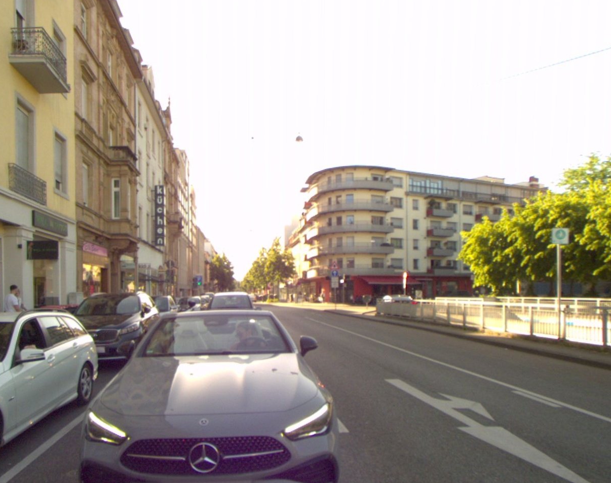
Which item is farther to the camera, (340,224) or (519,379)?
(340,224)

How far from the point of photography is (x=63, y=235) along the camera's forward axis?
1659 centimetres

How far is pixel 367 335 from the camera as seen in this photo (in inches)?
688

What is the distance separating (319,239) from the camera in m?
68.7

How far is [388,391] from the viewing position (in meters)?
7.67

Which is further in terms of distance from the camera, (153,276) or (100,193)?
(153,276)

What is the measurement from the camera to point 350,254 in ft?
207

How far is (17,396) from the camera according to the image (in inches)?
164

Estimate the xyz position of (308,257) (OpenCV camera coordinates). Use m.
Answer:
(-0.16, 2.71, 73.42)

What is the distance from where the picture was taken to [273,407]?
10.3 ft

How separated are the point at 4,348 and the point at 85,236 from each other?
51.5 feet

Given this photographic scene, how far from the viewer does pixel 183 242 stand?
2207 inches

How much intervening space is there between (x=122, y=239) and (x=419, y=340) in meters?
15.2

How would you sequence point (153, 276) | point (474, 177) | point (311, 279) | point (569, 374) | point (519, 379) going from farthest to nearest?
point (474, 177)
point (311, 279)
point (153, 276)
point (569, 374)
point (519, 379)

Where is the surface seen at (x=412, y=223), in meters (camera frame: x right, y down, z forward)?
(14.22, -2.16, 68.08)

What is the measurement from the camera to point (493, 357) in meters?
12.6

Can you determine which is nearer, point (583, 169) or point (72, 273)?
point (72, 273)

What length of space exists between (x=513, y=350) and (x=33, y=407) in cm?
1260

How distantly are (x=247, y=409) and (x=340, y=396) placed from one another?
4491 mm

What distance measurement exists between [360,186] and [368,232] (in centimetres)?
614

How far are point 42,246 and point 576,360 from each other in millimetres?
14980

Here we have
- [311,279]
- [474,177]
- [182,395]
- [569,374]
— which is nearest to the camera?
[182,395]

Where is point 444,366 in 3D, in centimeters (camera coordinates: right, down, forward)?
(300, 281, 1058)
